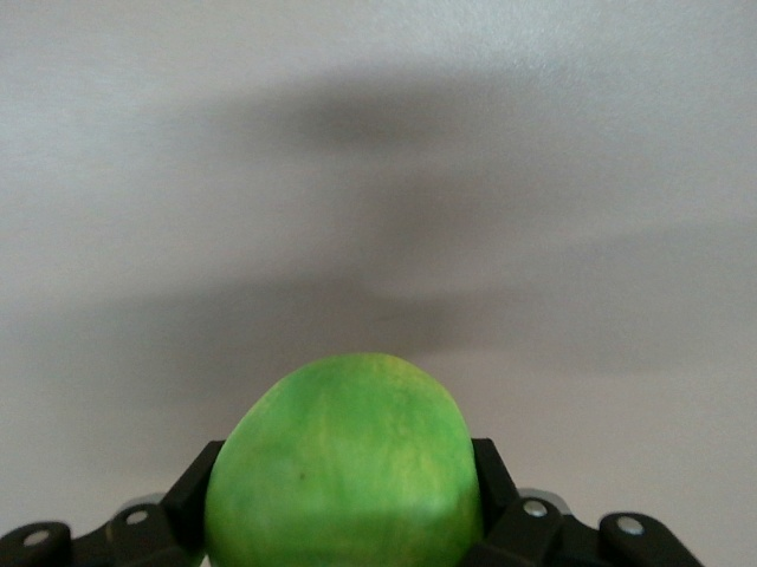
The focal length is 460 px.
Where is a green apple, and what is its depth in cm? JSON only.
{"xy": [348, 469], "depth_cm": 11.2}
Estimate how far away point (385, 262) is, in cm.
24.1
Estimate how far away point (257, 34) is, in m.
0.201
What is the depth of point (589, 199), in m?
0.213
